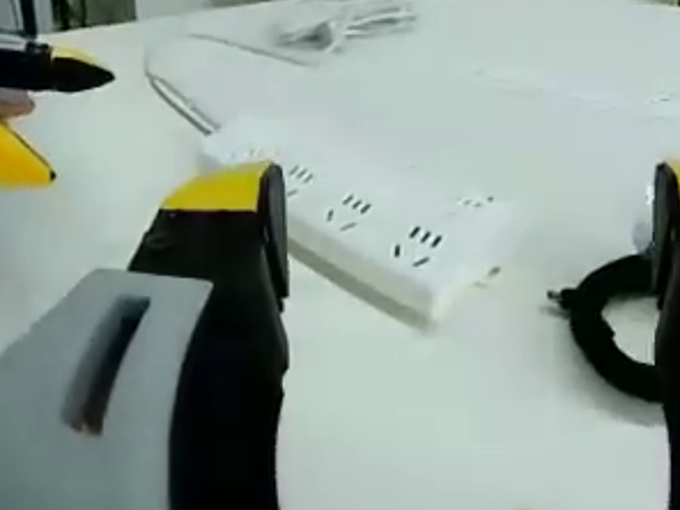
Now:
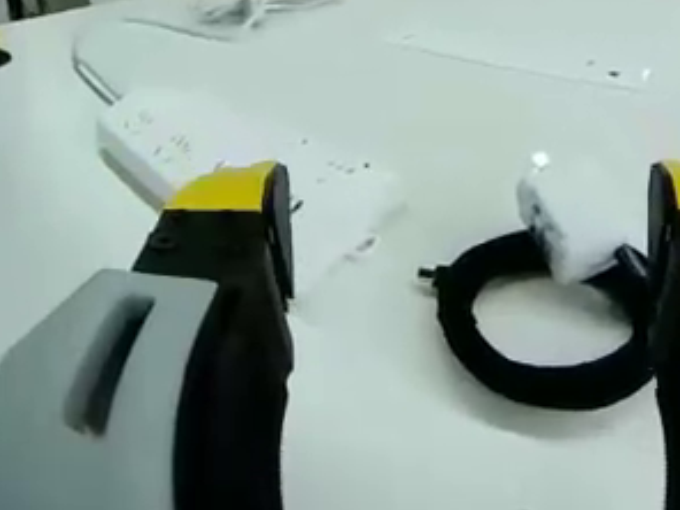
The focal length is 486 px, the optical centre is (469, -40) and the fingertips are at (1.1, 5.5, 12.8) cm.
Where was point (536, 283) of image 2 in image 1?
[648, 299]
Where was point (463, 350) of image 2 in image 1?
[603, 359]
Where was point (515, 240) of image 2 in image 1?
[629, 262]
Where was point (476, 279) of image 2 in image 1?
[600, 298]
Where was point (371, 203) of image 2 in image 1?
[497, 234]
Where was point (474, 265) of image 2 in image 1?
[597, 286]
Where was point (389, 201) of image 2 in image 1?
[513, 232]
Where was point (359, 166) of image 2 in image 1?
[484, 200]
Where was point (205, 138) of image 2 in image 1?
[328, 171]
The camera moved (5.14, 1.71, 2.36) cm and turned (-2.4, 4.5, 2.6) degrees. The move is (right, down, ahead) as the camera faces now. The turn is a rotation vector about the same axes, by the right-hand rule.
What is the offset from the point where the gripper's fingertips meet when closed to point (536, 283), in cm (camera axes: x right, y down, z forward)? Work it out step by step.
In image 1: (648, 299)
Lens distortion: too large to triangulate
Depth: about 17.5 cm
Right of the camera: about 2.9 cm
Down from the camera: about 14.0 cm
From the fingertips = (right, down, depth) - fingertips = (2.9, 14.0, 17.5) - (1.1, 5.5, 12.8) = (1.8, 8.5, 4.7) cm
Between the fingers? no
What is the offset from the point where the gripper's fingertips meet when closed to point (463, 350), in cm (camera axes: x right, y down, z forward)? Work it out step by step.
In image 1: (603, 359)
Lens distortion: too large to triangulate
Depth: about 13.0 cm
Right of the camera: about -0.2 cm
Down from the camera: about 13.8 cm
From the fingertips = (right, down, depth) - fingertips = (-0.2, 13.8, 13.0) - (1.1, 5.5, 12.8) = (-1.3, 8.3, 0.2) cm
Between the fingers? no
